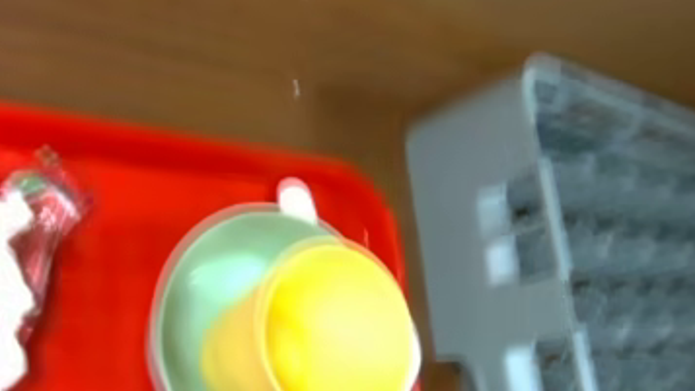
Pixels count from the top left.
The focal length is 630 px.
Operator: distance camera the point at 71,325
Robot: 11.0 inches
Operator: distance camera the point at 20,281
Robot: 9.8 inches
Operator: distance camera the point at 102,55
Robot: 13.2 inches
